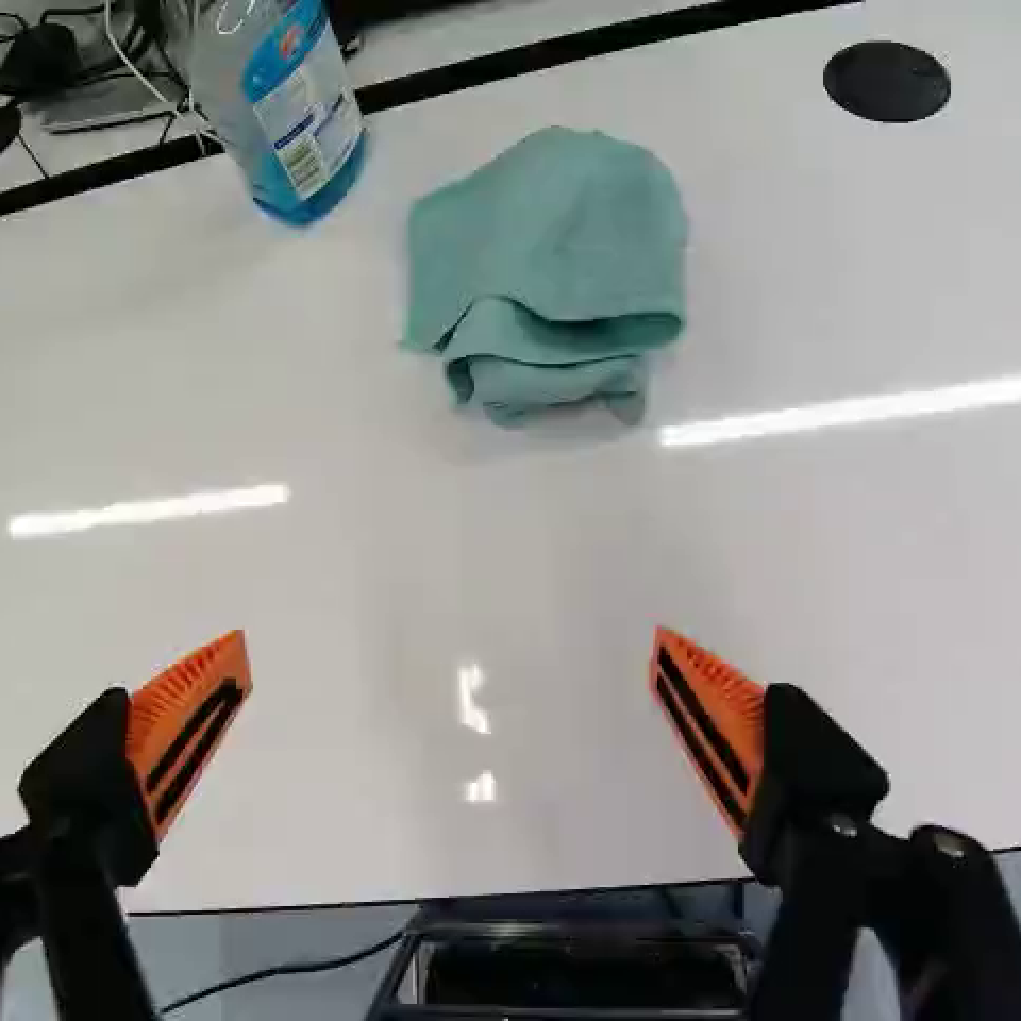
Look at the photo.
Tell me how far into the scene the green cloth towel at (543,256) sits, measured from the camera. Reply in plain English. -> The green cloth towel at (543,256) sits about 30.9cm away.
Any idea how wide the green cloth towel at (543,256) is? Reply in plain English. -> Probably around 18.4cm.
